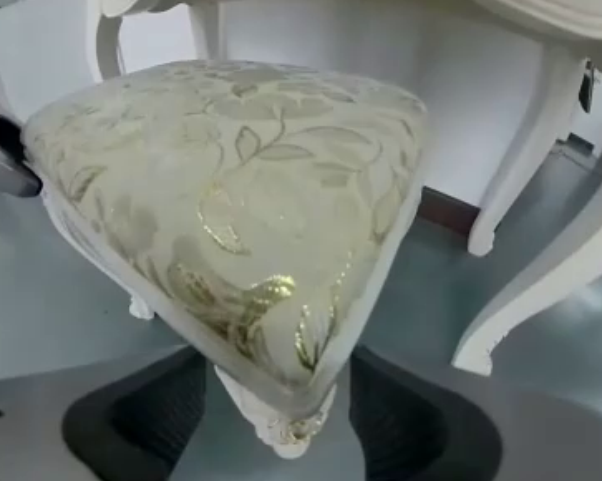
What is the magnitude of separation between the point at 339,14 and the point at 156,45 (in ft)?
2.357

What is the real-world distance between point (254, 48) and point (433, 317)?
0.893 meters

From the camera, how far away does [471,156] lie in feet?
1.862

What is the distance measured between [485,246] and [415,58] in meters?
0.517

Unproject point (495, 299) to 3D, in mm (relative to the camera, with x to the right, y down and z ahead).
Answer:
(309, 95, 347)

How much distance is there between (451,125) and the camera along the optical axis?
1.794 feet

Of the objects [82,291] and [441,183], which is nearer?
[82,291]

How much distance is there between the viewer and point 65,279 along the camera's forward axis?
0.488 metres

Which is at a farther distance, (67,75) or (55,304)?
(67,75)

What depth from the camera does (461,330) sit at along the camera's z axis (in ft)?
1.650

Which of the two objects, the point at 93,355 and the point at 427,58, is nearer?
the point at 93,355

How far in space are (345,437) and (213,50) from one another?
3.427ft

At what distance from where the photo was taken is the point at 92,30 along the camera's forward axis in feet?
1.083

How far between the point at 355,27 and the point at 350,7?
0.050 m

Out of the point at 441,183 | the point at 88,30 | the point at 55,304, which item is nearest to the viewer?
the point at 88,30

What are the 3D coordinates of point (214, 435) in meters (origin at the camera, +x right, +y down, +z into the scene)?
(-0.134, 0.324, 0.340)

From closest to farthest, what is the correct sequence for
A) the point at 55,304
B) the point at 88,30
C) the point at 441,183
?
the point at 88,30
the point at 55,304
the point at 441,183

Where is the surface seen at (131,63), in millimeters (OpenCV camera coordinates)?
(-778, -830, 858)

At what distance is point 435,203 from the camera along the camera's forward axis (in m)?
0.703

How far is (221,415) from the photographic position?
0.361m

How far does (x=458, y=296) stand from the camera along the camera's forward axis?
1.852 feet

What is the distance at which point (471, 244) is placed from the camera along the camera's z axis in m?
0.644

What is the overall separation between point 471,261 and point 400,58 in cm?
56.0
